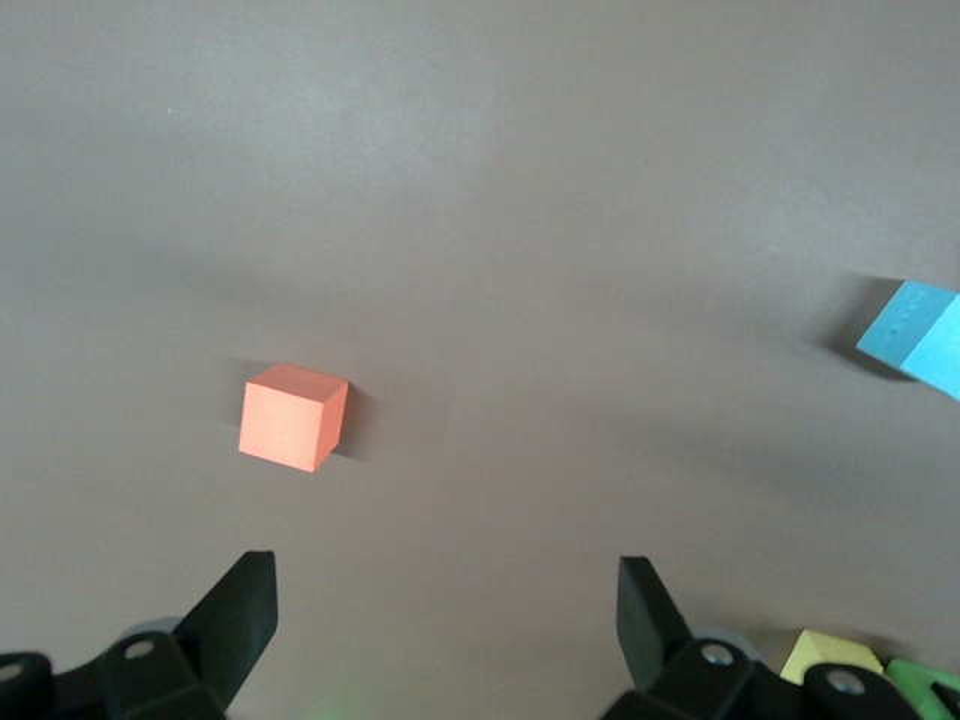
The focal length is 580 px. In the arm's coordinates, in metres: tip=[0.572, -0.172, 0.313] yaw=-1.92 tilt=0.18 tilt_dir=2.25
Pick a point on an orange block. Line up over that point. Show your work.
Orange block: at (291, 423)
Spot straight below the gripper: (508, 350)
Gap right in the picture ≈ -0.163 m
Gap up in the picture ≈ -0.047 m
Picture right, in the arm's axes = (cos(yaw), sin(yaw)) = (cos(-1.92), sin(-1.92)) = (-0.342, -0.940)
Picture up, in the arm's axes = (-sin(yaw), cos(yaw)) = (0.940, -0.342)
Move = gap right * picture right + gap up * picture up = -0.163 * (-0.342, -0.940) + (-0.047) * (0.940, -0.342) = (0.012, 0.169) m
Target = tip + move = (0.572, -0.172) + (0.012, 0.169) = (0.584, -0.003) m
Distance to move = sqrt(0.012^2 + 0.169^2) = 0.169 m
Lined up before moving (within 0.02 m)? 0.169 >= 0.02, so no
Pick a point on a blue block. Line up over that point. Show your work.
Blue block: at (915, 336)
Spot straight below the gripper: (508, 350)
Gap right in the picture ≈ 0.281 m
Gap up in the picture ≈ 0.021 m
Picture right, in the arm's axes = (cos(yaw), sin(yaw)) = (cos(-1.92), sin(-1.92)) = (-0.342, -0.940)
Picture up, in the arm's axes = (-sin(yaw), cos(yaw)) = (0.940, -0.342)
Move = gap right * picture right + gap up * picture up = 0.281 * (-0.342, -0.940) + 0.021 * (0.940, -0.342) = (-0.076, -0.271) m
Target = tip + move = (0.572, -0.172) + (-0.076, -0.271) = (0.496, -0.443) m
Distance to move = sqrt((-0.076)^2 + (-0.271)^2) = 0.281 m
Lined up before moving (within 0.02 m)? 0.281 >= 0.02, so no
